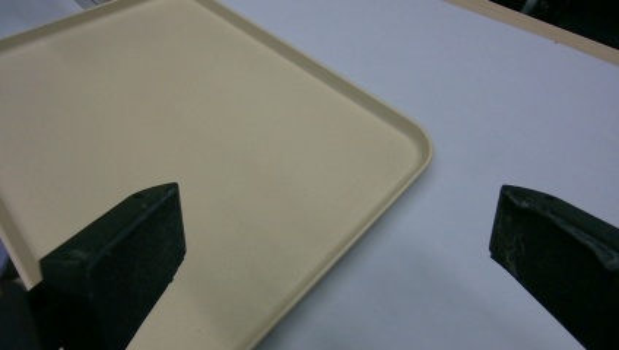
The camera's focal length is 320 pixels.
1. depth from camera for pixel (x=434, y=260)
It's roughly 203 millimeters from the lens.
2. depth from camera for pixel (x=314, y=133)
It's roughly 263 millimeters from the lens.
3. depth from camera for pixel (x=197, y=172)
It's roughly 236 millimeters from the lens.
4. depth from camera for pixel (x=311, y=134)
It's roughly 261 millimeters from the lens.
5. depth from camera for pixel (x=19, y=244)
It's roughly 197 millimeters from the lens.
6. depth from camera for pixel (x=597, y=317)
It's roughly 63 millimeters from the lens.
